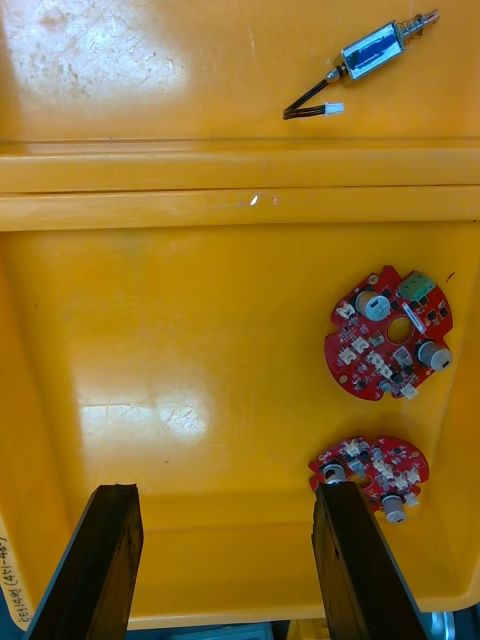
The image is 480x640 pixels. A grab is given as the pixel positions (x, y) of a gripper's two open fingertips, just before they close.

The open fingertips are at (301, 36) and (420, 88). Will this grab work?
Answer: Yes

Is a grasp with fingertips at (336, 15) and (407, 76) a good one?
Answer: Yes

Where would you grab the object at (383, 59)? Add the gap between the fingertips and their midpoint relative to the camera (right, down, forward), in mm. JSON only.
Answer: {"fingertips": [[344, 22], [370, 96]], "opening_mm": 37, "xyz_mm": [66, -130, 203]}

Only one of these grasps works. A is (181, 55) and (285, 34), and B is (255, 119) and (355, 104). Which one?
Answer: B

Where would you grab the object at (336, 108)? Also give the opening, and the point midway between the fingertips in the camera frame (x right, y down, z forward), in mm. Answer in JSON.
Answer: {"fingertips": [[305, 87], [305, 142]], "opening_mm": 26, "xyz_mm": [39, -101, 203]}

